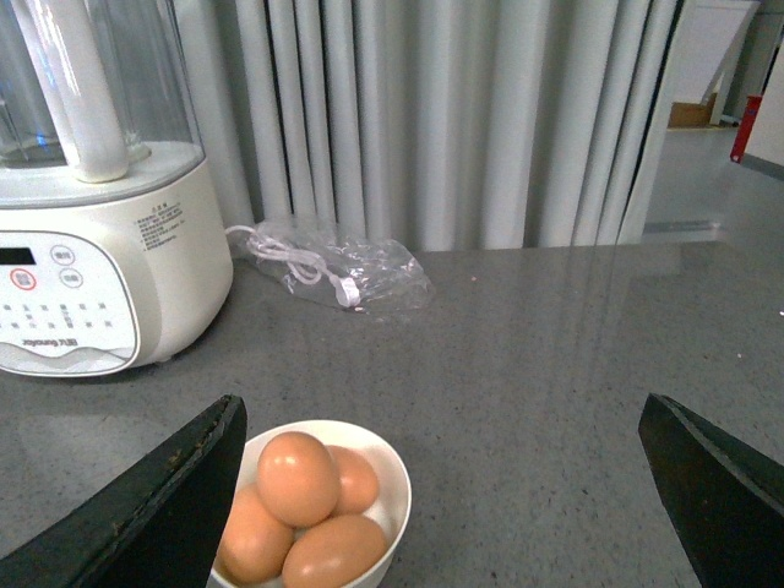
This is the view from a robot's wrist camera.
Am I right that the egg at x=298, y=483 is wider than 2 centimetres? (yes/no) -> Yes.
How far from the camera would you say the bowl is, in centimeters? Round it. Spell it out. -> Twenty-nine centimetres.
